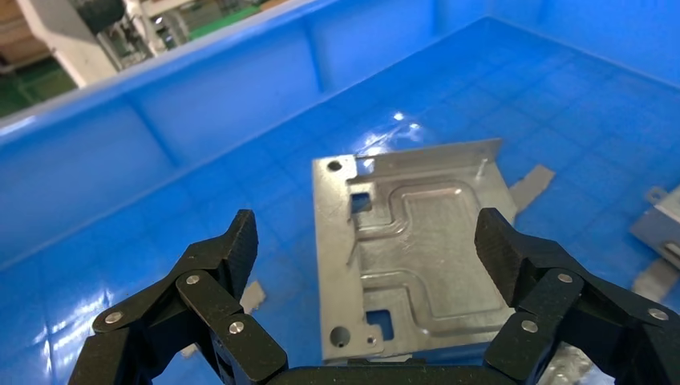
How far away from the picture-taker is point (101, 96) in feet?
0.990

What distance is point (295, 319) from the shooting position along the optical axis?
27.5 cm
